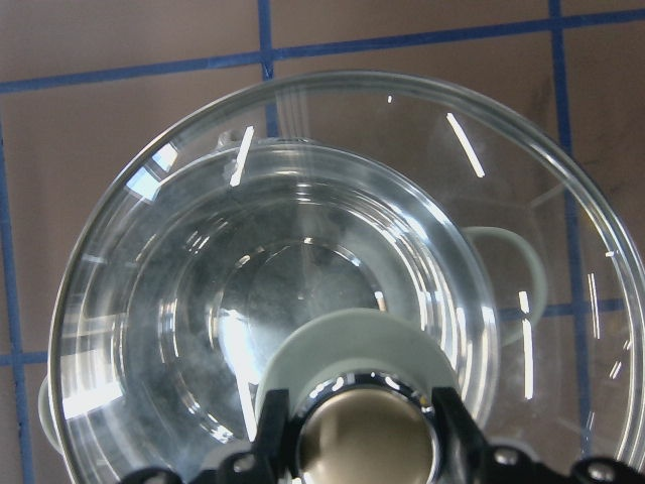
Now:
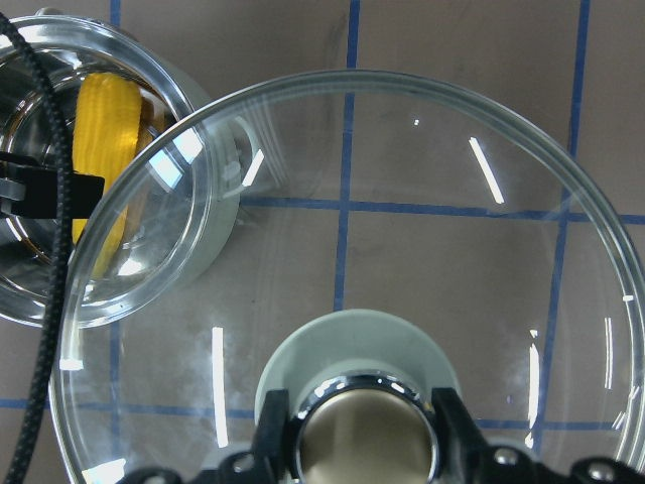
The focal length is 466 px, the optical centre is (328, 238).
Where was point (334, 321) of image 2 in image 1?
moved
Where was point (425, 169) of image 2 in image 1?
out of view
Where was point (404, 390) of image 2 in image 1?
moved
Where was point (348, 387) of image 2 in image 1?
moved
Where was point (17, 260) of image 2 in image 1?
hidden
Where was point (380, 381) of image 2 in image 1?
moved
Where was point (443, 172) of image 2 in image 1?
out of view
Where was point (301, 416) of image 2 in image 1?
moved
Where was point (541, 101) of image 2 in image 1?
out of view
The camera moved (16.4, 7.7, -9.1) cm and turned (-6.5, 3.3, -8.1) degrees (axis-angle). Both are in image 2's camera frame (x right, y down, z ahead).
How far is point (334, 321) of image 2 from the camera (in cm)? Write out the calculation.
Same point in image 1: it moved, so can't triangulate
Depth ≈ 15.4 cm
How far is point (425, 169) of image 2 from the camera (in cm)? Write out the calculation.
Same point in image 1: out of view, so can't triangulate
Depth ≈ 47.4 cm
